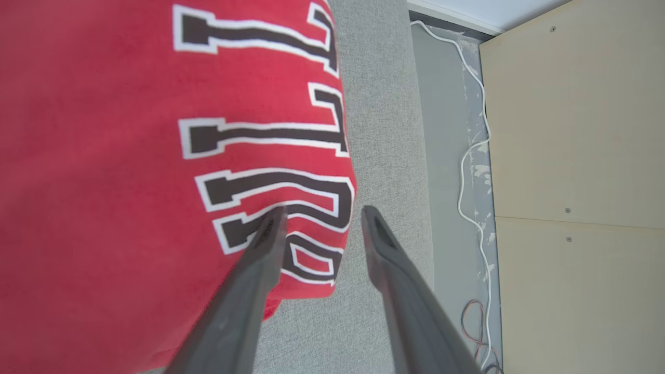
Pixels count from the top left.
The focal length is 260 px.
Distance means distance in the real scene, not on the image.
How far is the point at x=527, y=201 away from the point at x=509, y=298? Answer in a sentence. Between the point at x=527, y=201 and the point at x=509, y=298, the distance is 45.3 cm.
How far is the point at x=608, y=163 away from the point at x=521, y=325? Answer in a sentence. Between the point at x=608, y=163 and the point at x=521, y=325, the distance is 74.0 cm.
How far is the point at x=330, y=357 away from the point at x=568, y=172? Answer in a sentence. Between the point at x=330, y=357 and the point at x=568, y=172, the distance is 108.6 cm.
I need to know if the point at x=527, y=201 is closer than 40 cm to the camera. no
